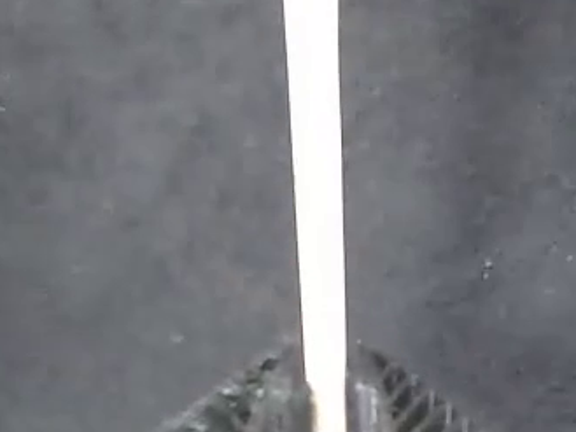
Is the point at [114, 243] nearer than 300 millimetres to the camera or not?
Yes

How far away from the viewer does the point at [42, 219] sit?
162 millimetres

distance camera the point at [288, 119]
159 millimetres

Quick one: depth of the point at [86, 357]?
165 millimetres

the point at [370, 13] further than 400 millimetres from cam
No

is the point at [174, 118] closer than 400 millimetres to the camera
Yes

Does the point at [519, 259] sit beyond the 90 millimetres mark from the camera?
Yes

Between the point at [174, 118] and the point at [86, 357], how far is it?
52 millimetres

